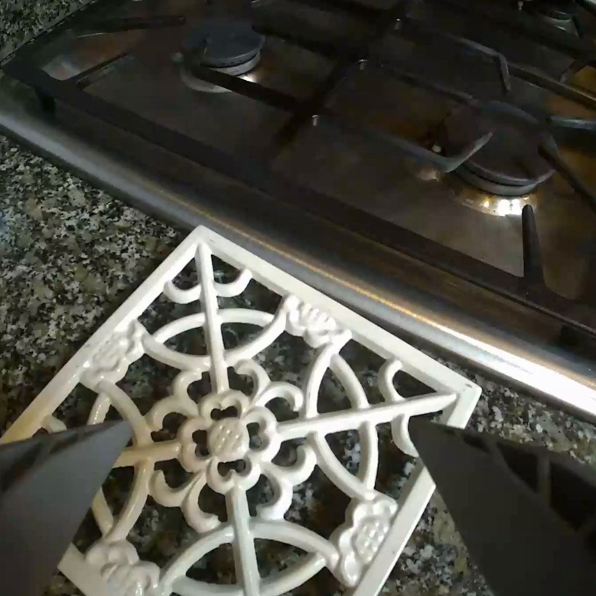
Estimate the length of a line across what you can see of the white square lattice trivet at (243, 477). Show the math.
Physical size ≈ 17.1 cm
Opposite edges: (68, 361), (389, 573)
Size in pixels = √((389 − 68)² + (573 − 361)²) = 385 px
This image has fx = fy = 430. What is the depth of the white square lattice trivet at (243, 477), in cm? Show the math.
Depth = focal length × physical size ÷ size in pixels = 430 × 17.1 ÷ 385 = 19.1 cm
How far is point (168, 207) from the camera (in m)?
0.265
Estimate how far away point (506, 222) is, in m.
0.262
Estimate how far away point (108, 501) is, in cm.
18.2
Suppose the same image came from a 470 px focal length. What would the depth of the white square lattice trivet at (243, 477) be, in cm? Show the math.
Depth = focal length × physical size ÷ size in pixels = 470 × 17.1 ÷ 385 = 20.9 cm
